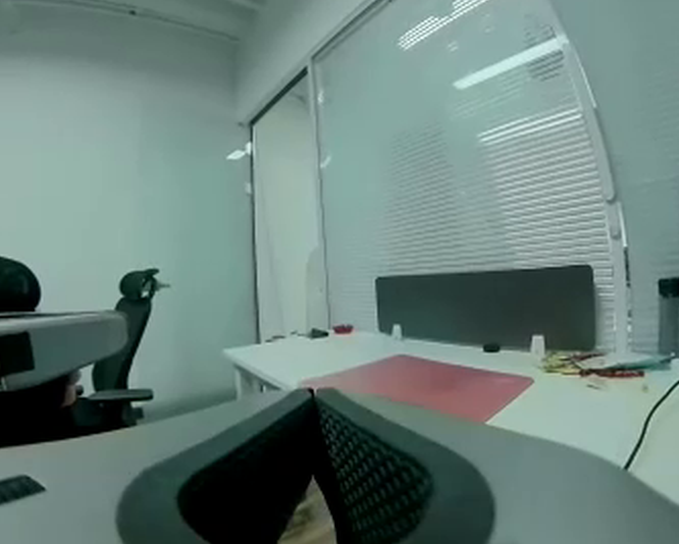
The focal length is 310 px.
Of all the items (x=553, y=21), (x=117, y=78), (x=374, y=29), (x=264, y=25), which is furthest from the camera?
(x=264, y=25)

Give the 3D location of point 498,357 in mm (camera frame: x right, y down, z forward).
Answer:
(469, 261, 861)

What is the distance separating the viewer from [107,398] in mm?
909

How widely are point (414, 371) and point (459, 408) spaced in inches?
9.84

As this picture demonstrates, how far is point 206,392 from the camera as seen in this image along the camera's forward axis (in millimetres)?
2050

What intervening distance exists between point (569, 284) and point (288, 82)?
197.0 centimetres

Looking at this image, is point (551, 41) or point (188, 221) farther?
point (188, 221)

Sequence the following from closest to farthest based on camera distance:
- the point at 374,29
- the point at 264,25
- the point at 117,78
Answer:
the point at 374,29 < the point at 117,78 < the point at 264,25

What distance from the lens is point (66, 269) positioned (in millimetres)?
1525

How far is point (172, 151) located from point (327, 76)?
4.114 feet

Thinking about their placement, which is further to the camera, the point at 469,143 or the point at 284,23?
the point at 284,23

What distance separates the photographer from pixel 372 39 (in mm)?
1297

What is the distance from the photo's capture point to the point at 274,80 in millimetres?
1915

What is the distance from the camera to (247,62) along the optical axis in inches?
87.90

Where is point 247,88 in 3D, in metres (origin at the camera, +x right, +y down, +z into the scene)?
(-0.763, -1.524, 2.220)

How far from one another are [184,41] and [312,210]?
194.2 cm

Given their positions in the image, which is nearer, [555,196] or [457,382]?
[457,382]

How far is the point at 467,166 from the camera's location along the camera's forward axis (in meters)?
1.007

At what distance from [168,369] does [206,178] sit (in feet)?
4.609

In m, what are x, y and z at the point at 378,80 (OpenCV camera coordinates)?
(0.195, -0.904, 1.286)

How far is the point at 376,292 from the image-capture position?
1312 millimetres

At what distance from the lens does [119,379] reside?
1.221 meters

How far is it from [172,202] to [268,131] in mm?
923
